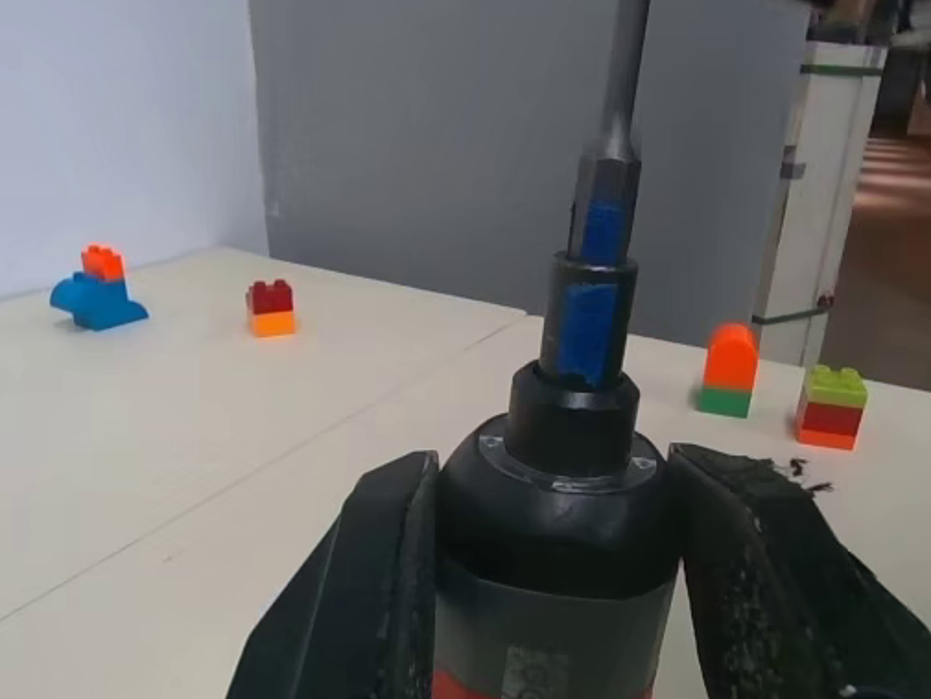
Hey, how wide's the orange block at (734, 356)? Give it in cm.
3.1
